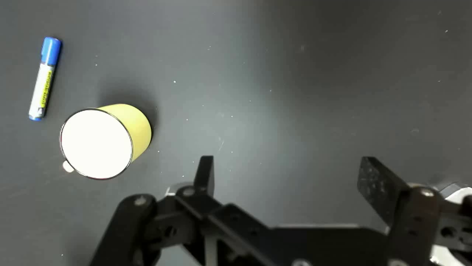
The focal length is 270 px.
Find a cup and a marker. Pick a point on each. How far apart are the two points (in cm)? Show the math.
Cup: pixel (104, 142), depth ~ 34.8 cm
Marker: pixel (45, 78), depth ~ 40.7 cm
Gap in the image plane ~ 15.1 cm
Depth gap = 40.7 - 34.8 = 5.9 cm
Straight-line distance = sqrt(gap in the image plane**2 + depth gap**2) = sqrt(15.1**2 + 5.9**2) = 16.2 cm
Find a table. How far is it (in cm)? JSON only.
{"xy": [258, 92], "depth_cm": 40.8}
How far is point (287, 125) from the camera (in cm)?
41.8
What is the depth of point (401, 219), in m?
0.090
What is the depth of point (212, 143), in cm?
43.2
